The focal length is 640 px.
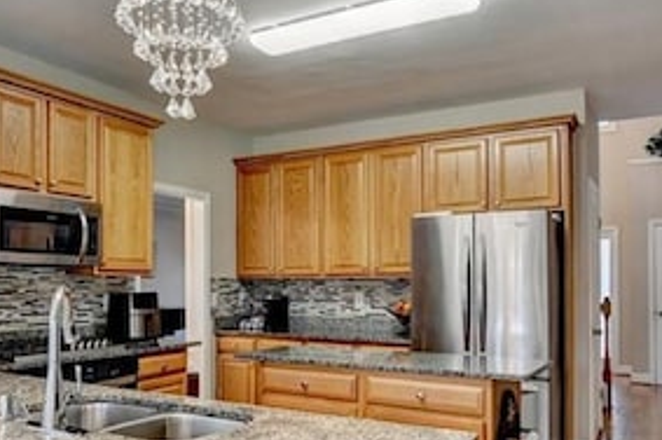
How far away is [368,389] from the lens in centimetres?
303

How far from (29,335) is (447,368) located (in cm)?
247

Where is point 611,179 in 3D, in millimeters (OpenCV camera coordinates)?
(3687, -498, 8723)

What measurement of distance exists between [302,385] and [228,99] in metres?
2.35

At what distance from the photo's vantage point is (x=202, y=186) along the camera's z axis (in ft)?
17.1

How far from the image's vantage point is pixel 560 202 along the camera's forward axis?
422 centimetres

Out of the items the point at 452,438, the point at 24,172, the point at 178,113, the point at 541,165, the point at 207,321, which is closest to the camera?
the point at 452,438

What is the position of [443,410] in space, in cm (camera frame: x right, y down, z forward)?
(50, 86, 282)

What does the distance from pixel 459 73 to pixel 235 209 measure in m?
2.25

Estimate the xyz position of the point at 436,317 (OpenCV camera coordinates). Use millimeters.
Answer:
(705, 670, 4332)

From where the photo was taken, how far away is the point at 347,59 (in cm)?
393

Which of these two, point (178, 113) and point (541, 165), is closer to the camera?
point (178, 113)

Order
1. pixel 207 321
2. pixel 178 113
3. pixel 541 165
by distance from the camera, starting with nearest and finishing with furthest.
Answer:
pixel 178 113 < pixel 541 165 < pixel 207 321

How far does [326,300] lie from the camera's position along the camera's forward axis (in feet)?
17.9

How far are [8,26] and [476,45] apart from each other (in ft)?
8.27

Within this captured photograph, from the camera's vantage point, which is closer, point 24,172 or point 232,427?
point 232,427

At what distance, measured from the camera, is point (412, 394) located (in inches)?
115

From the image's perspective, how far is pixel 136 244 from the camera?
407cm

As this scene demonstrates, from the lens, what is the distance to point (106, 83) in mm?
4389

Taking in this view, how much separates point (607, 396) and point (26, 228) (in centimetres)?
551

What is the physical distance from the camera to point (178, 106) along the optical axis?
2354mm

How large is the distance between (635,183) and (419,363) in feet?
21.6
